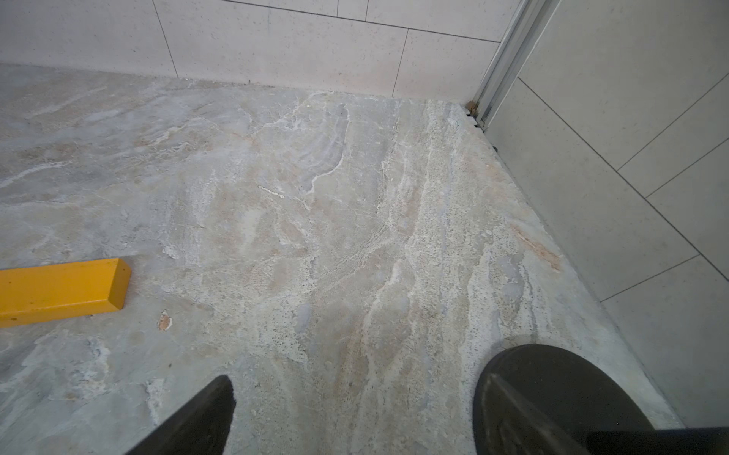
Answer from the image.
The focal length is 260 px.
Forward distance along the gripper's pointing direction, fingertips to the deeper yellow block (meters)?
0.060 m

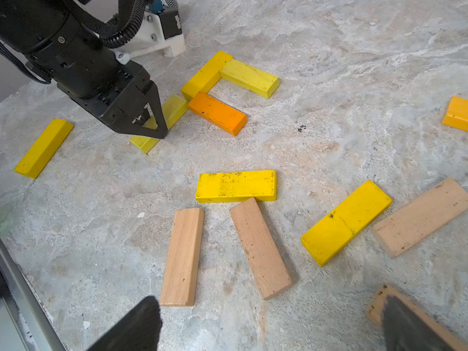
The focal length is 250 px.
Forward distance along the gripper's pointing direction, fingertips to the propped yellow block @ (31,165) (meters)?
0.250 m

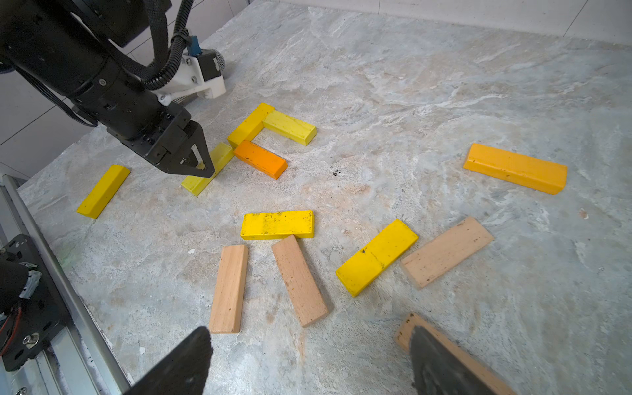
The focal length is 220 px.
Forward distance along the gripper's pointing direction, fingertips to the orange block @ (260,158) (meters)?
0.267 m

